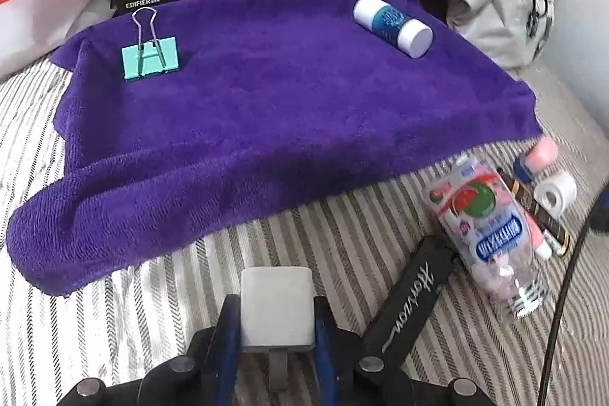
**Is the green binder clip neither left of the centre nor in the exact middle of the photo?**
no

**In the camera's image, would moving the white charger block at x=275, y=295 straight to the right head it toward the green binder clip?**
no

**Which side of the photo, top or bottom, should a crop start from so that the green binder clip disappears before the white charger block at x=275, y=295?**
top

**If the white charger block at x=275, y=295 and the green binder clip swapped places, would the white charger block at x=275, y=295 end up farther from the camera than it is now?**
yes

**Which is nearer to bumping into the top border of the picture: the green binder clip or the white charger block at x=275, y=295?**
the green binder clip

